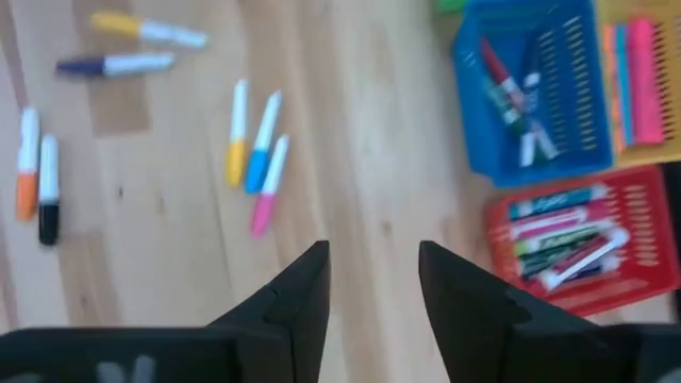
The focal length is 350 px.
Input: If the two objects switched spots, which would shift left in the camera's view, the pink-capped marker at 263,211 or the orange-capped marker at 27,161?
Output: The pink-capped marker
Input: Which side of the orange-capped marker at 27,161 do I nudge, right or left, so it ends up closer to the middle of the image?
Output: Left
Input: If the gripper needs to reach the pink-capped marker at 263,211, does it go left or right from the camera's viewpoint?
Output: Left
